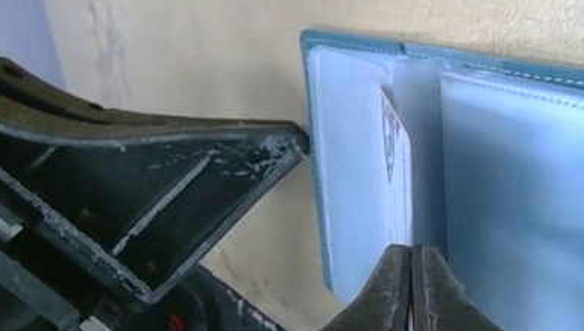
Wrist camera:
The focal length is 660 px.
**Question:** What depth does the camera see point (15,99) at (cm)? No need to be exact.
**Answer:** It's 26 cm away.

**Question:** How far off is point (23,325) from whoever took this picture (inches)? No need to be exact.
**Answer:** 11 in.

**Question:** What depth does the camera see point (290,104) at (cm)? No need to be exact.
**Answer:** The depth is 27 cm.

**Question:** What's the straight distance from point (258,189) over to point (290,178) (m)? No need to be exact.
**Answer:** Approximately 0.04 m.

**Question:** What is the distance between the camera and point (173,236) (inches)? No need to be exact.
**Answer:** Maybe 10 in.

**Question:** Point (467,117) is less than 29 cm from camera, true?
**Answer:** Yes

